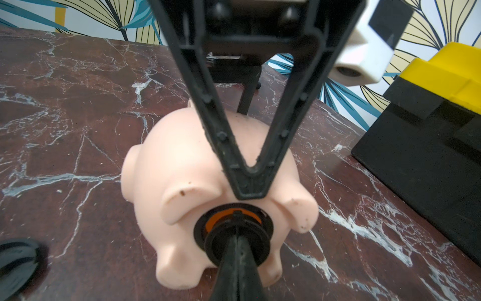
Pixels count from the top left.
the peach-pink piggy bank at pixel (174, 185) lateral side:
left
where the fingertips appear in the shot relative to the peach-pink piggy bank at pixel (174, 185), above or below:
below
